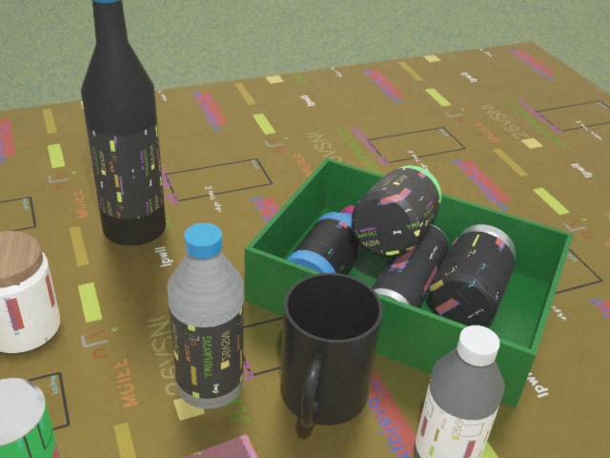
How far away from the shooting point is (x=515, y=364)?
65.8 cm

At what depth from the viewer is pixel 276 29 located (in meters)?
3.636

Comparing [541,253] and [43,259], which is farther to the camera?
[541,253]

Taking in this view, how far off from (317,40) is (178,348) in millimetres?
3105

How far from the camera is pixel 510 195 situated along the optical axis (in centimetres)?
96.9

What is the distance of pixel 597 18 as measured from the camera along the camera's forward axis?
3978 mm

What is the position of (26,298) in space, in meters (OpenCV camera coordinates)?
(-0.260, 0.065, 0.668)

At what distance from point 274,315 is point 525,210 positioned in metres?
0.386

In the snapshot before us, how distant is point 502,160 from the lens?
103.7 cm

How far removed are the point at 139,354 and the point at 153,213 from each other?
0.613 feet

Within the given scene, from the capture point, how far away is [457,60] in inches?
51.01

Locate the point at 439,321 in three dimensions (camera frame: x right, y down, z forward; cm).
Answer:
(12.6, 8.6, 67.0)

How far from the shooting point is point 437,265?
78.8cm

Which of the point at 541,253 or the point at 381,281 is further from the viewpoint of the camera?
the point at 541,253

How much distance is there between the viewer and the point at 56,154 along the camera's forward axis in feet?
3.248

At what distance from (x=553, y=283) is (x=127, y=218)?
469 mm

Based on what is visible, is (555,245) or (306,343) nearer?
(306,343)
